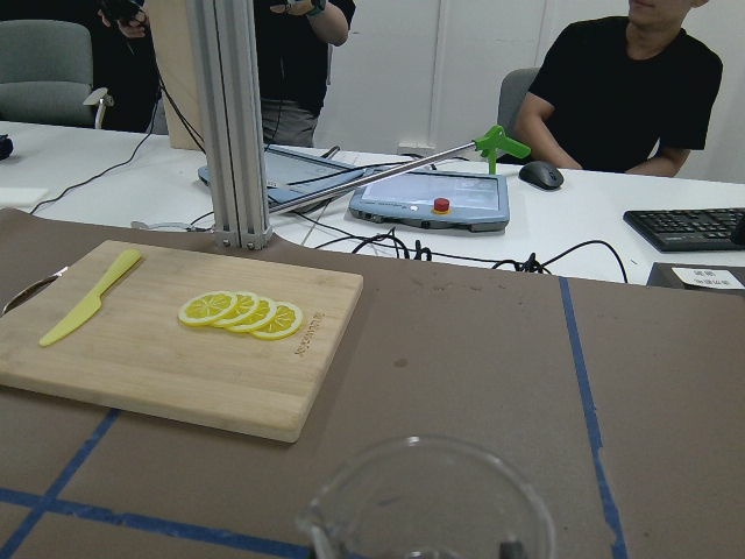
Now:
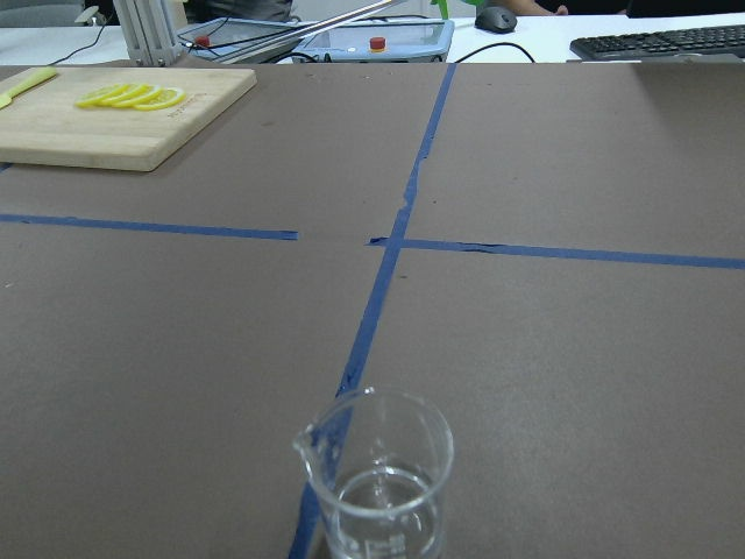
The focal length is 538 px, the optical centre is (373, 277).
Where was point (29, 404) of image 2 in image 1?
out of view
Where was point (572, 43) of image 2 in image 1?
[626, 214]
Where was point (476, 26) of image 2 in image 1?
[521, 177]
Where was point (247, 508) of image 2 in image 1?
out of view
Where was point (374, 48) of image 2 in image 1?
[438, 210]
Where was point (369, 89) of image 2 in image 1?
[490, 312]
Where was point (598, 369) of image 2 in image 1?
out of view
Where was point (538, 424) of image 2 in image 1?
out of view
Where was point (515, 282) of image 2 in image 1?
out of view
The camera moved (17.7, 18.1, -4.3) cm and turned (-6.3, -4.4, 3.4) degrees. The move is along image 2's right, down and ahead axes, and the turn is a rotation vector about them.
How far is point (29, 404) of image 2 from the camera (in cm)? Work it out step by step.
In image 1: out of view, so can't triangulate
Depth by eye ≈ 27.9 cm
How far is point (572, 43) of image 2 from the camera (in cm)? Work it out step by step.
In image 1: (626, 214)
Lens distortion: small
Corrected for the turn = (626, 214) rotated by (6.3, 4.4, -3.4) degrees = (678, 132)
Parallax in x = 678 − 572 = 106 px
Pixels from centre = 678 − 373 = 305 px
Depth = (focal length × move right − pixels from centre × move ahead) ÷ parallax = (538 × 17.7 − 305 × (-4.3)) ÷ 106 = (9522.6 − (-1311.5)) ÷ 106 = 10834.1 ÷ 106 = 102.2 cm
